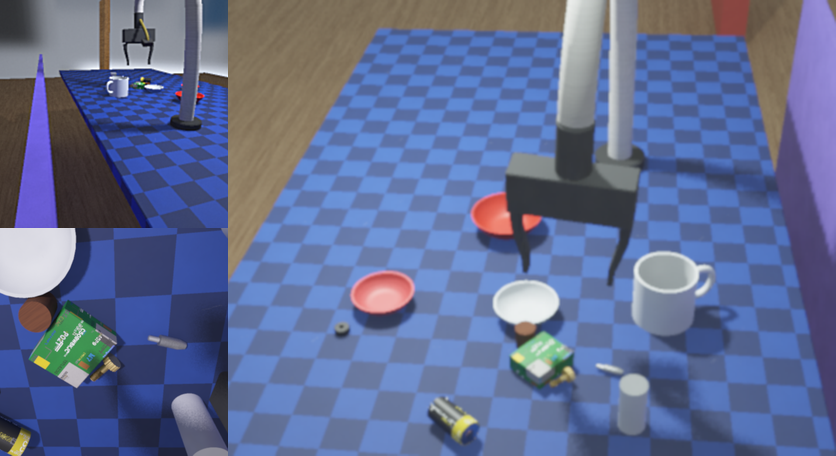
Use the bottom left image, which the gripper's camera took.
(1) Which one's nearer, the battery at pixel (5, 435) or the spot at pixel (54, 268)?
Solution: spot at pixel (54, 268)
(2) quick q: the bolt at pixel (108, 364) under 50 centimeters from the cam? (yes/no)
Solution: yes
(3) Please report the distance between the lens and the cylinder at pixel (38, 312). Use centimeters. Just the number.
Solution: 19.8
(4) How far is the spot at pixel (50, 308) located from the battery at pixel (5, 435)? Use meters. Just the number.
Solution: 0.169
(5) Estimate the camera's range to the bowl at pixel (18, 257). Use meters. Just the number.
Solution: 0.204
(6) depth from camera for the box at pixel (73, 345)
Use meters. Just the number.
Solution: 0.223
